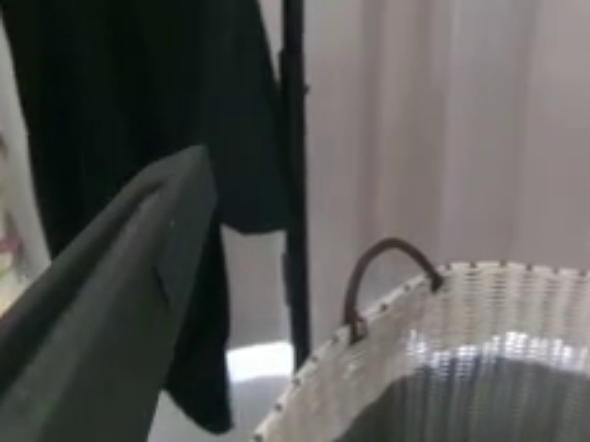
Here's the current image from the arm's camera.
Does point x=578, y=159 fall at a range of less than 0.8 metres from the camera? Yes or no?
No

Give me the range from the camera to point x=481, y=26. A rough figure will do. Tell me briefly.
Its depth is about 1.17 metres.

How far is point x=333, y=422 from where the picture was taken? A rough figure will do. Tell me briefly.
Its depth is about 0.91 metres.

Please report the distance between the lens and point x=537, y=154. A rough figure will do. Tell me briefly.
Point x=537, y=154 sits about 1.29 metres away.

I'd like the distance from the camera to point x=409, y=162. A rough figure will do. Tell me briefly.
Roughly 1.27 metres from the viewpoint.

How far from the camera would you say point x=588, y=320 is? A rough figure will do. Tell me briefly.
Close to 0.96 metres.

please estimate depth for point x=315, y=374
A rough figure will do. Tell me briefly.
It's 0.85 metres away.

